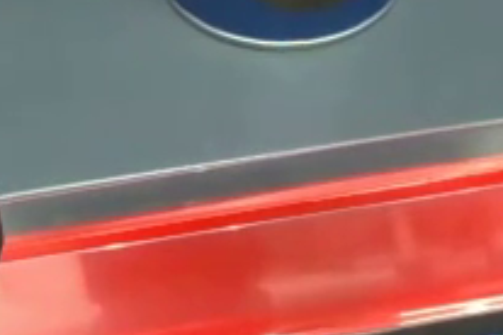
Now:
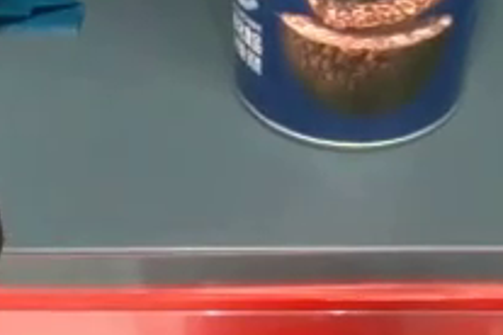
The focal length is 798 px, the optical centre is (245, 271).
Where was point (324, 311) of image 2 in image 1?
[310, 214]
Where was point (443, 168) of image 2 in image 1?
[399, 54]
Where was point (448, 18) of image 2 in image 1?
out of view
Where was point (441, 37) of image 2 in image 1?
out of view
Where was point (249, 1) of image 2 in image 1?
out of view
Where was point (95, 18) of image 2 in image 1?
out of view
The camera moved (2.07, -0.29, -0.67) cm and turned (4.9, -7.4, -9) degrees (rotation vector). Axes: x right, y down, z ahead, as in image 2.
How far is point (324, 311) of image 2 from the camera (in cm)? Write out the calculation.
In image 1: (310, 214)
Lens distortion: small
Without the rotation = (310, 214) rotated by (-4.9, 7.4, 9) degrees = (418, 301)
Shift in x = 418 - 324 = 94 px
Pixels from centre = 418 - 245 = 173 px
Depth = (focal length · move right - pixels from centre · move ahead) / shift = (798 · 2.07 - 173 · (-0.67)) / 94 = (1651.86 - (-115.91)) / 94 = 1767.77 / 94 = 18.8 cm
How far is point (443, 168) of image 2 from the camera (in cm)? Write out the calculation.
In image 1: (399, 54)
Lens distortion: small
Without the rotation = (399, 54) rotated by (-4.9, 7.4, 9) degrees = (533, 154)
Shift in x = 533 - 443 = 90 px
Pixels from centre = 533 - 245 = 288 px
Depth = (focal length · move right - pixels from centre · move ahead) / shift = (798 · 2.07 - 288 · (-0.67)) / 90 = (1651.86 - (-192.96)) / 90 = 1844.82 / 90 = 20.5 cm
